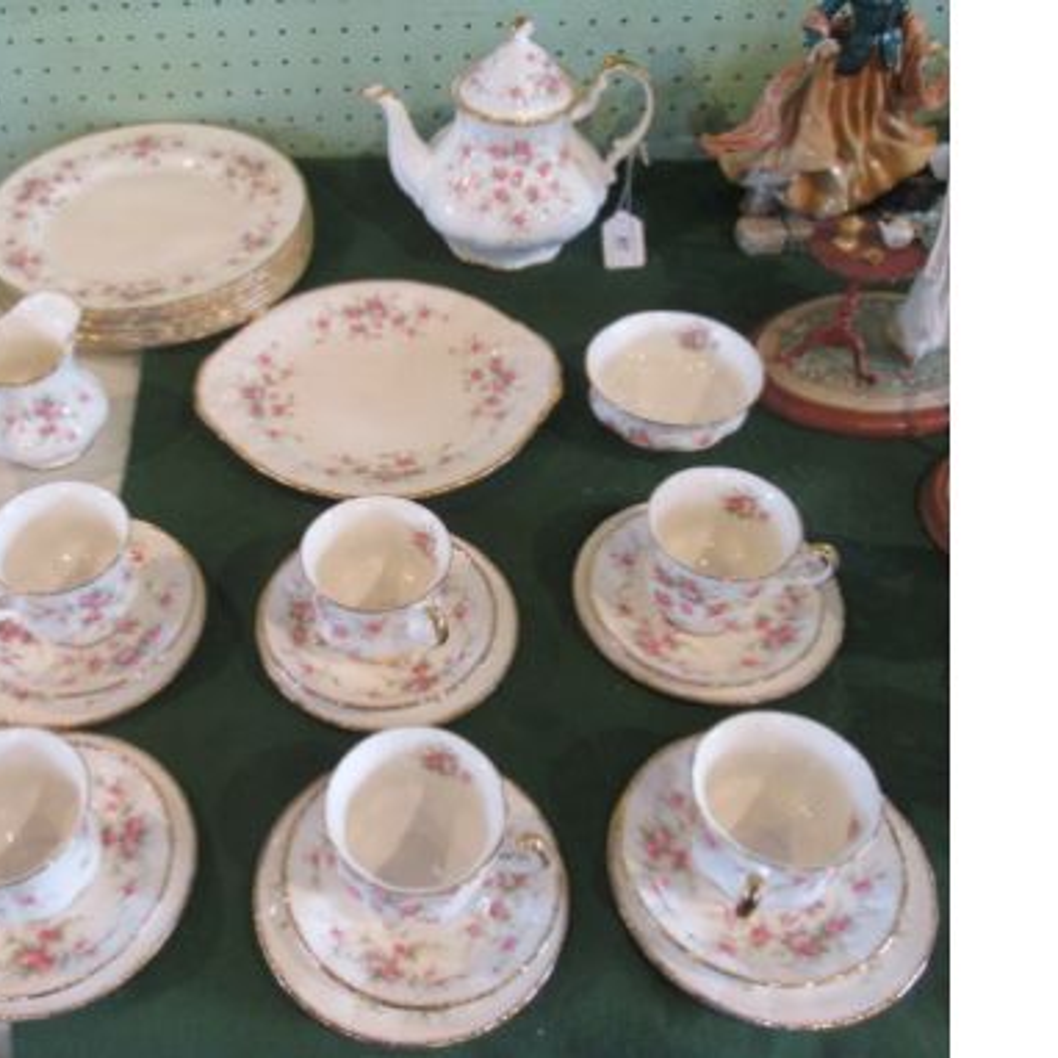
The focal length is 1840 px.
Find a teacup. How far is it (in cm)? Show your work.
Location: (416, 821)
Endpoints: (391, 729), (444, 918)
Apparent size = sqrt((444 - 391)**2 + (918 - 729)**2) = 196 px
Physical size ~ 10.4 cm
Depth = focal length * physical size / apparent size = 1840 * 10.4 / 196 = 97.6 cm
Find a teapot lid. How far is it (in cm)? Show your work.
Location: (516, 81)
Endpoints: (455, 90), (569, 78)
Apparent size = sqrt((569 - 455)**2 + (90 - 78)**2) = 115 px
Physical size ~ 7.4 cm
Depth = focal length * physical size / apparent size = 1840 * 7.4 / 115 = 118.4 cm
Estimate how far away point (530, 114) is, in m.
1.200
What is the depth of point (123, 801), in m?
1.004
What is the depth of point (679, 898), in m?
0.957
